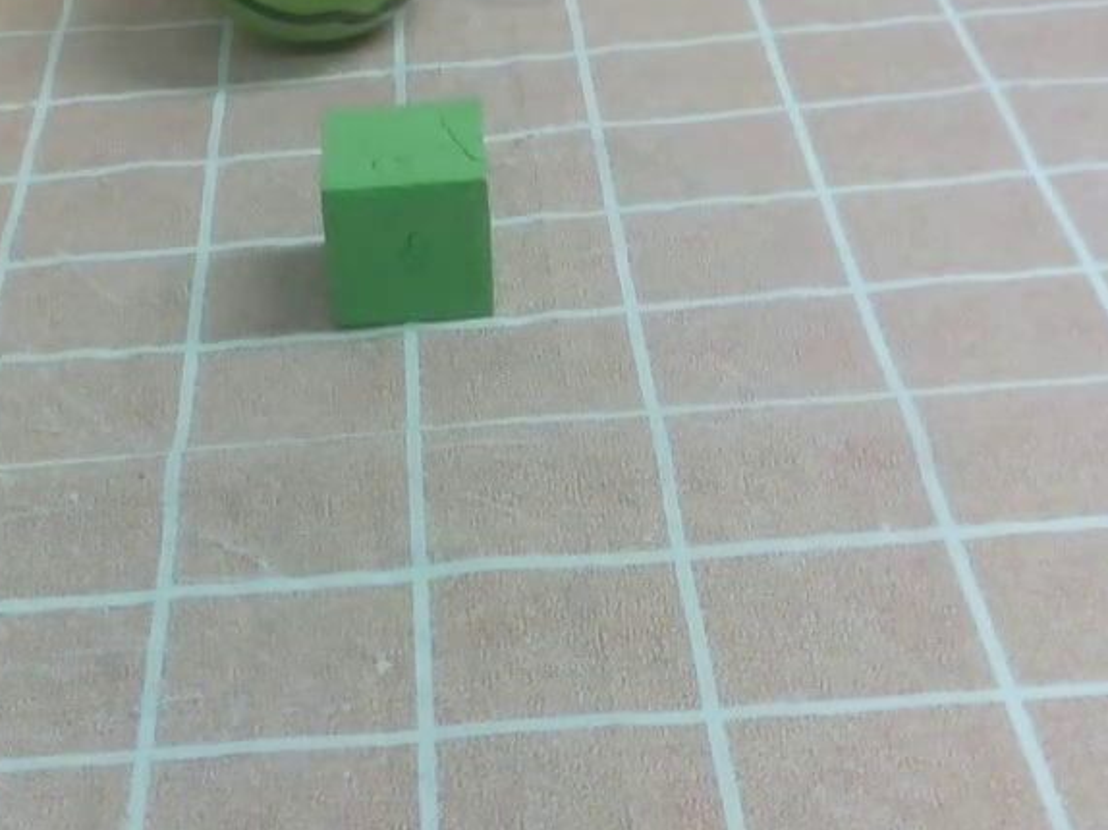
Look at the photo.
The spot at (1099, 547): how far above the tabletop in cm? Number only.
0.0
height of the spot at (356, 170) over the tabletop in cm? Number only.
3.4
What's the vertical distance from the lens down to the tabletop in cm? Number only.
22.1
